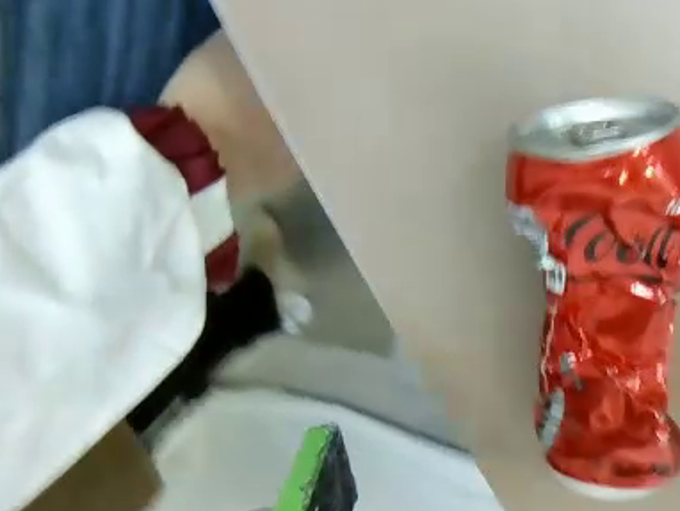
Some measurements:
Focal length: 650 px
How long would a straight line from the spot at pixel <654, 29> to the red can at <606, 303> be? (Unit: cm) Just about 8.8 centimetres.
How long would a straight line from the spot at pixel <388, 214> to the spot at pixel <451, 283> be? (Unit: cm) Just about 3.4 centimetres.
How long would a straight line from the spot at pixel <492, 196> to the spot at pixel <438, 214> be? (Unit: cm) Just about 2.0 centimetres.
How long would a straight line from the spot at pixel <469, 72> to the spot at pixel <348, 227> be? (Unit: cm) Just about 7.3 centimetres.
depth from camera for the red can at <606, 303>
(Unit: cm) Somewhere near 17.3 centimetres.
